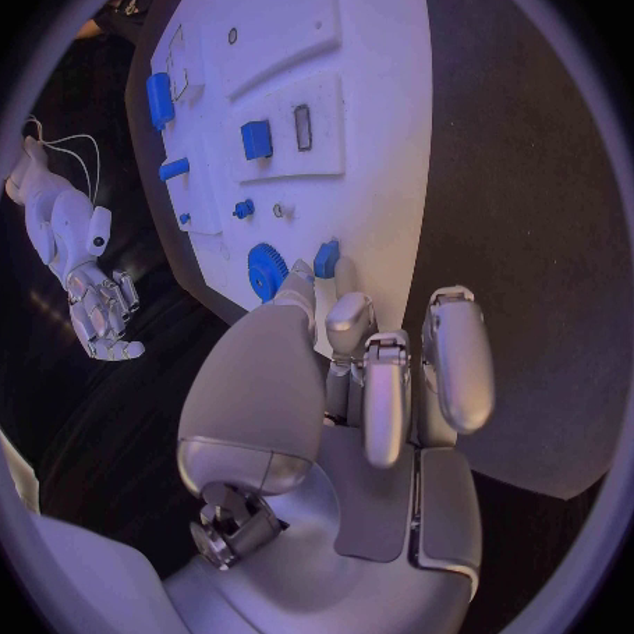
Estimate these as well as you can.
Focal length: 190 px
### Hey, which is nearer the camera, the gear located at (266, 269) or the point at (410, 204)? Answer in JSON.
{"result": "point at (410, 204)"}

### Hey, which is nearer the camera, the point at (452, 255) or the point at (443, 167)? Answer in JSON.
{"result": "point at (443, 167)"}

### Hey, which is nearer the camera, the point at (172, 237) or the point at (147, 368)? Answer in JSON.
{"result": "point at (172, 237)"}

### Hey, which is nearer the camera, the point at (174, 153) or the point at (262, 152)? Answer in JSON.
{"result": "point at (262, 152)"}

